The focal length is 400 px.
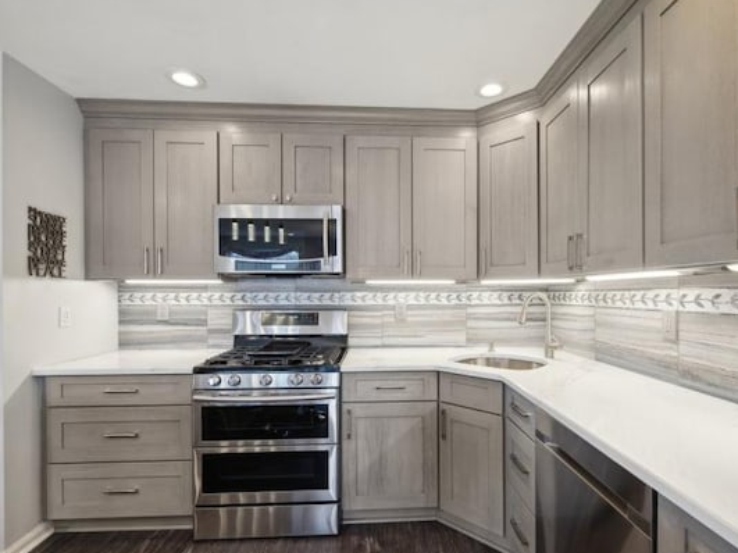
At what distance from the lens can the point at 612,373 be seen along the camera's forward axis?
1787 mm

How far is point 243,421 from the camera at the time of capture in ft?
6.79

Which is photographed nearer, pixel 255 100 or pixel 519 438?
pixel 519 438

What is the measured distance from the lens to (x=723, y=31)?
3.12ft

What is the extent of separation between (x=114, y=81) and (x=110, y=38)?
1.39ft

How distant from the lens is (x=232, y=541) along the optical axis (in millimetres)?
2059

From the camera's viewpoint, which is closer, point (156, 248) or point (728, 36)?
point (728, 36)

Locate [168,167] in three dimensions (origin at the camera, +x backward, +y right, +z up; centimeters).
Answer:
(-244, -116, 64)

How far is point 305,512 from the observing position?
2.05 metres

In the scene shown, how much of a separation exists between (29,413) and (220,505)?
3.42ft

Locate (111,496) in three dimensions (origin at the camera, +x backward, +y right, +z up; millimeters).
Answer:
(-2141, -1315, -1137)

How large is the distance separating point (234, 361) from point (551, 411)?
1.57 m

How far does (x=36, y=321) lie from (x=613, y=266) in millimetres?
2687

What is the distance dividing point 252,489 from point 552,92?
253 centimetres

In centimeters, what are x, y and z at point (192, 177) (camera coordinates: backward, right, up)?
(-244, -103, 59)

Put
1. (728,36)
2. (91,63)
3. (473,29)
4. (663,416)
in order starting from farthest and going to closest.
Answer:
(91,63) > (473,29) > (663,416) > (728,36)

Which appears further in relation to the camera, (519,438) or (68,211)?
(68,211)

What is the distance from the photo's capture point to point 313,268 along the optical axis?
7.68 feet

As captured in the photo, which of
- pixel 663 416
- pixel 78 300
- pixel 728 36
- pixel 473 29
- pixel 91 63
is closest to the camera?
pixel 728 36

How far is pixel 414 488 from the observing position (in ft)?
6.85

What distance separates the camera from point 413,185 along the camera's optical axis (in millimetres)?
2415

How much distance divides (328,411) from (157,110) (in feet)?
6.47

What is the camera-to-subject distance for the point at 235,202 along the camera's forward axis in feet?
7.96
